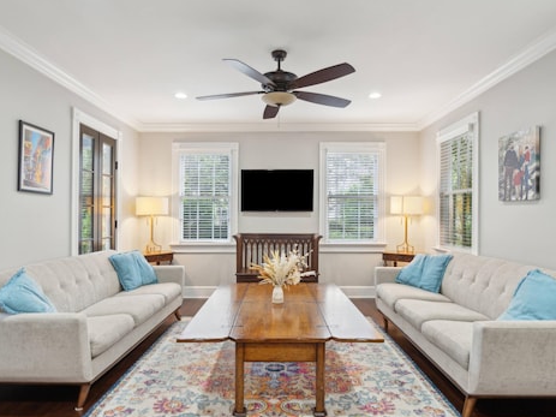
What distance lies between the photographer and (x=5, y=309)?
233 cm

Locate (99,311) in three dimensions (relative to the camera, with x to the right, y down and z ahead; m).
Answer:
(-1.52, 0.88, 3.12)

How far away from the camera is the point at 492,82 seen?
3798mm

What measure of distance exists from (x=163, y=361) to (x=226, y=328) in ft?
3.44

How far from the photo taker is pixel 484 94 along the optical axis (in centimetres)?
401

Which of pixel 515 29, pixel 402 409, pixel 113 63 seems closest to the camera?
pixel 402 409

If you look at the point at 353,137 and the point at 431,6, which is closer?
the point at 431,6

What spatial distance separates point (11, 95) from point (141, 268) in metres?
2.08

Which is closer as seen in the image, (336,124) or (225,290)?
(225,290)

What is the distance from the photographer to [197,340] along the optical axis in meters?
2.28

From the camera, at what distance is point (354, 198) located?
226 inches

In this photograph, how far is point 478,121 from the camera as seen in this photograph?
4.10 m

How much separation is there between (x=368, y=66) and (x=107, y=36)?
2261 mm

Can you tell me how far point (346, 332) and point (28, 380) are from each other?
2.06 meters

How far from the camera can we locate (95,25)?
8.97 feet

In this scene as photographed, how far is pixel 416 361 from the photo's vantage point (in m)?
3.24

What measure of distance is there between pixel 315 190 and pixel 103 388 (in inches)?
152

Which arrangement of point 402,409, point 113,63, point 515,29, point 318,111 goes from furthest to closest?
point 318,111 > point 113,63 > point 515,29 > point 402,409

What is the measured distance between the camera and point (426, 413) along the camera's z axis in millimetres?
2374

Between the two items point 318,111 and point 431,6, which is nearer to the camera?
point 431,6

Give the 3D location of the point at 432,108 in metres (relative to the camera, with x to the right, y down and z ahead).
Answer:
(2.02, -1.30, 4.97)

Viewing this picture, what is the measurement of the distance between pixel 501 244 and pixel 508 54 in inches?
68.0

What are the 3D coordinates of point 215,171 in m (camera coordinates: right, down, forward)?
(-0.97, -0.57, 5.73)
